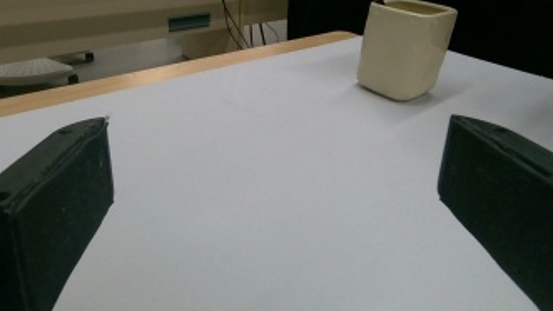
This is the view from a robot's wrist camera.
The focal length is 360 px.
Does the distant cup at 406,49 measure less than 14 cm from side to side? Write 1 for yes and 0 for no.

1

